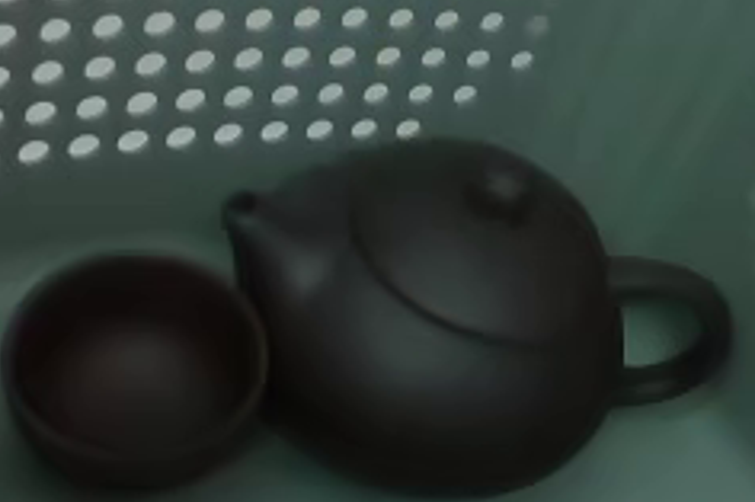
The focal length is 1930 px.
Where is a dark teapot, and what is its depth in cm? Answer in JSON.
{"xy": [430, 279], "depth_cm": 37.2}
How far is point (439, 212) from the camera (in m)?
0.382
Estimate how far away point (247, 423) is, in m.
0.368
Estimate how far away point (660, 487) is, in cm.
41.5
